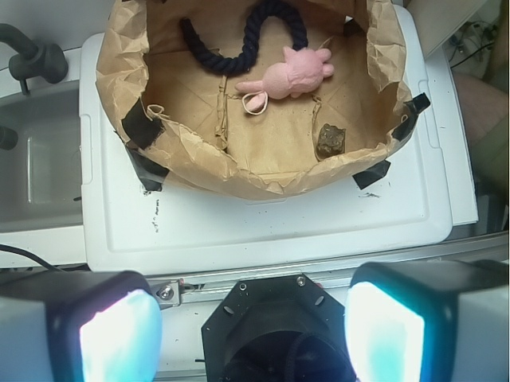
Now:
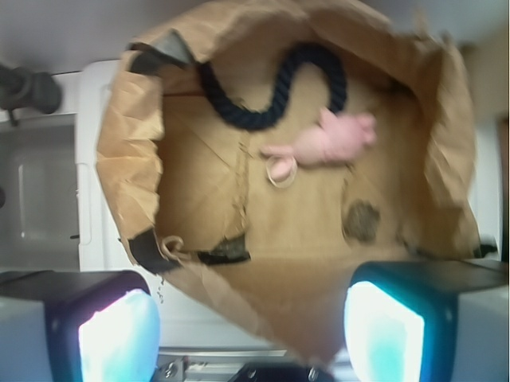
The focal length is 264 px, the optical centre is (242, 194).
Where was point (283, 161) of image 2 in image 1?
[256, 96]
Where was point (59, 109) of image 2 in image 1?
[65, 78]
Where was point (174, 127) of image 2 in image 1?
[162, 79]
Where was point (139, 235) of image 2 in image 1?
[130, 111]
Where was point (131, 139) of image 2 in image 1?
[124, 52]
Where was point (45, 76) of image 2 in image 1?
[54, 45]
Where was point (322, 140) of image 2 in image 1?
[286, 70]
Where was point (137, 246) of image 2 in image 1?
[128, 121]
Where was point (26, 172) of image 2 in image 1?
[34, 144]
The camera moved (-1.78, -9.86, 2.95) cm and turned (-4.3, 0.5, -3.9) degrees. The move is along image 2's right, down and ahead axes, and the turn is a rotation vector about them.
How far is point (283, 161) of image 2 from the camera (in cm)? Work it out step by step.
Match in image 1: (256, 96)
Lens distortion: small
Without the rotation = (256, 96) rotated by (4.3, -0.5, 3.9) degrees = (262, 74)
Disparity in y = 74 − 161 = -87 px
Pixels from centre = 74 − 194 = -120 px
Depth = (focal length × move down − pixels from centre × move ahead) / disparity = (264 × (-9.86) − (-120) × 2.95) / (-87) = (-2603.04 − (-354)) / (-87) = -2249.04 / (-87) = 25.9 cm
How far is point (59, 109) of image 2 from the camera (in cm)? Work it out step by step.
Match in image 1: (65, 78)
Lens distortion: too large to triangulate
Estimated depth ≈ 28.6 cm
